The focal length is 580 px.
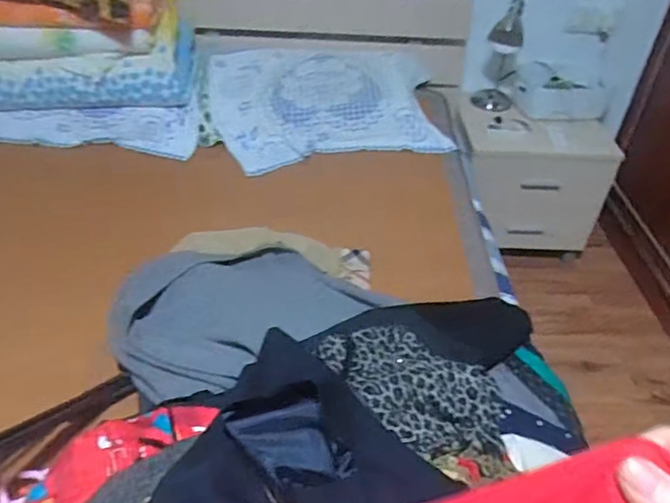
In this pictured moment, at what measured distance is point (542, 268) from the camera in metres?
1.863

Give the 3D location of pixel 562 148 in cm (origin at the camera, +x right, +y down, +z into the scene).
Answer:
(65.6, -29.7, 169.0)

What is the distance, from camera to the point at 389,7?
1781 mm

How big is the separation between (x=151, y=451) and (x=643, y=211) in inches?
65.92

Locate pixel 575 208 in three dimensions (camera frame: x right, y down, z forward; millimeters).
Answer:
(752, -134, 1831)

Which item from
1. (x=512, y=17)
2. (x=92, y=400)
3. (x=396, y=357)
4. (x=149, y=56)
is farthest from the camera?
(x=512, y=17)

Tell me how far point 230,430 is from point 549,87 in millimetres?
1517

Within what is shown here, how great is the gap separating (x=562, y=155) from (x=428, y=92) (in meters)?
0.429

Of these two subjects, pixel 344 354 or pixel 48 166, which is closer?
pixel 344 354

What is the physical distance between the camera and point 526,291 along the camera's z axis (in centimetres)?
186.8

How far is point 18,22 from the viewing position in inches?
53.30

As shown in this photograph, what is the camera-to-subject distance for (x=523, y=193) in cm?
175.0

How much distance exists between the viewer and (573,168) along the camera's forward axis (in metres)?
1.736

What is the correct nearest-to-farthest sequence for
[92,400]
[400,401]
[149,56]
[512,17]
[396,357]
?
[400,401] → [396,357] → [92,400] → [149,56] → [512,17]

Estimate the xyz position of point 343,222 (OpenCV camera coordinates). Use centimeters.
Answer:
(2.4, -8.3, 168.0)

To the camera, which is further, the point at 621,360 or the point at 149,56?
the point at 621,360

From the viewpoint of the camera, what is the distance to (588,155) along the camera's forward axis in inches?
68.07

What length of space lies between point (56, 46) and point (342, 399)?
1.163 m

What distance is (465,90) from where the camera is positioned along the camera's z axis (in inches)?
73.35

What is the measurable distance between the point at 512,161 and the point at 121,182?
3.624ft

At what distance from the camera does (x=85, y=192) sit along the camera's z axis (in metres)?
1.524

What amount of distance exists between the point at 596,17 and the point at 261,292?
1.363m
